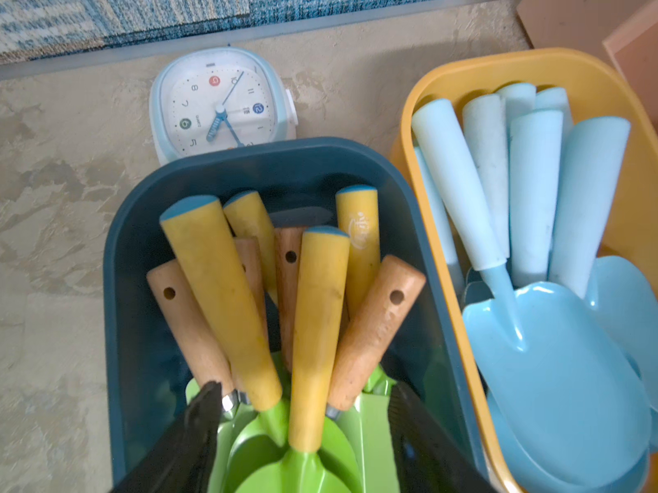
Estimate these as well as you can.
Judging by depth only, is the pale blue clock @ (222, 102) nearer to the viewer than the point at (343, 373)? no
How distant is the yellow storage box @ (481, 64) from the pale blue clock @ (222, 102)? 16.8 centimetres
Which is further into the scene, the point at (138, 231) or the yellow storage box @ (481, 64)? the yellow storage box @ (481, 64)
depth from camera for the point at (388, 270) 14.0 centimetres
